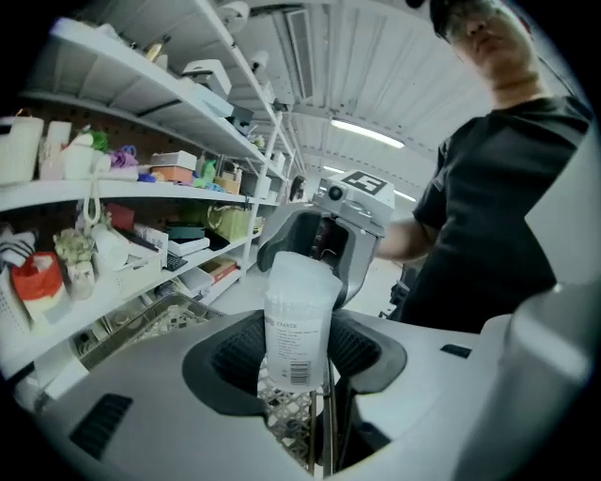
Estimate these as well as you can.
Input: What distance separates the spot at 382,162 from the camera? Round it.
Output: Around 3.25 m
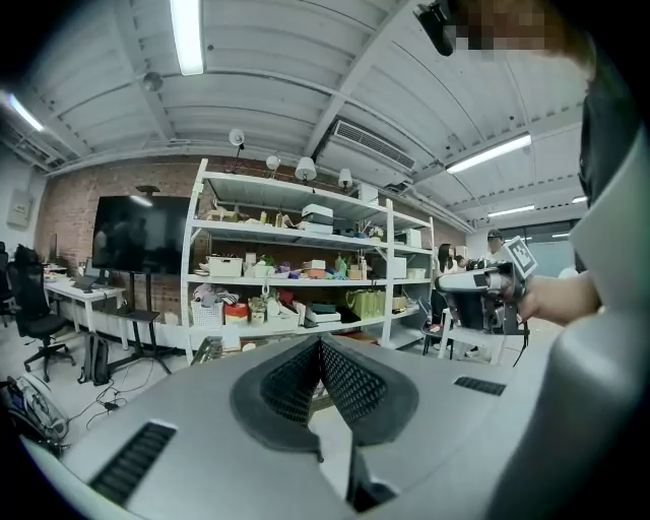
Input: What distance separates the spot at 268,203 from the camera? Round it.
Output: Around 1.66 m
